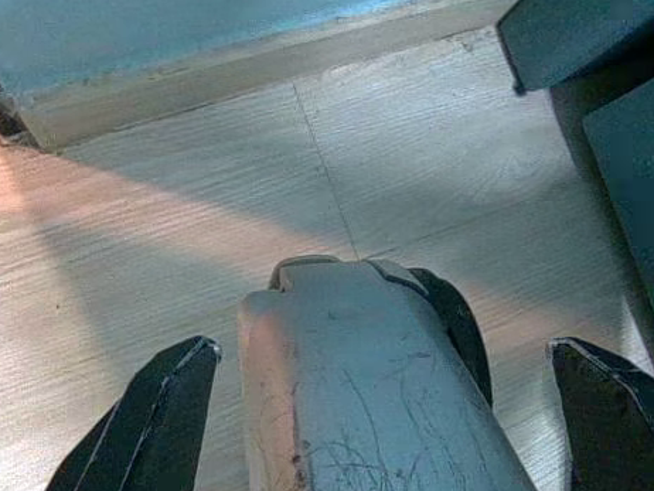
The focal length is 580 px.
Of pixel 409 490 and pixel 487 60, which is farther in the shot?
pixel 487 60

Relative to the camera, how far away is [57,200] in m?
0.486

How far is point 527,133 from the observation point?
0.611 metres

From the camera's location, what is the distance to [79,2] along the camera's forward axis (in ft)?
1.163

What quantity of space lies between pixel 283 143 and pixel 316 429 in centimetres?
43.8

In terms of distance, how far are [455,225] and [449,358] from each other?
41.3 cm

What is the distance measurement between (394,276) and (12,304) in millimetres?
364

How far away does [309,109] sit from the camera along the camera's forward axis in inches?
21.94

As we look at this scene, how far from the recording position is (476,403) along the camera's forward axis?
0.147m

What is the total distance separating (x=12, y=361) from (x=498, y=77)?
1.752 ft

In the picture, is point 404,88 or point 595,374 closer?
point 595,374

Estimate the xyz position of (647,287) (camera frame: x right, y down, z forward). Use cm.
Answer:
(32.2, 4.3, 56.7)

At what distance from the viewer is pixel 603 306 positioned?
0.583m

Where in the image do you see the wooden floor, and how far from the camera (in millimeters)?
[169,212], 504 millimeters

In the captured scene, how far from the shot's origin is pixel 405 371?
0.493ft

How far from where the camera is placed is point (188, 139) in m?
0.524

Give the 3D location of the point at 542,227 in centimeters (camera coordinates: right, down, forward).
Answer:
(22.3, -1.9, 59.0)

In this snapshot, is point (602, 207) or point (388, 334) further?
point (602, 207)
